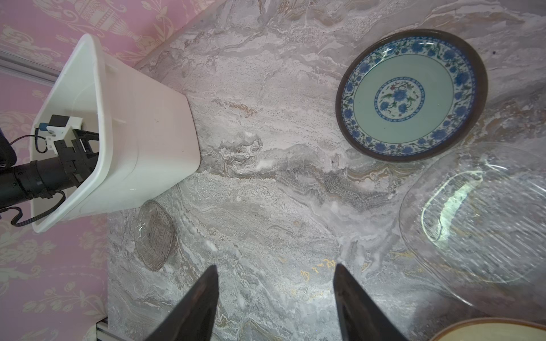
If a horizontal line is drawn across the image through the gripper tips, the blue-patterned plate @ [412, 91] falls above it.
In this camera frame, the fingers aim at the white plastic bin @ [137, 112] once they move up.
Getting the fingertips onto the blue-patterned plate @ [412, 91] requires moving 6.9 inches to the right, 2.3 inches up and 7.5 inches forward.
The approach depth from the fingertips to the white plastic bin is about 10.2 inches.
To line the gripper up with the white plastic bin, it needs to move 8.7 inches to the left.
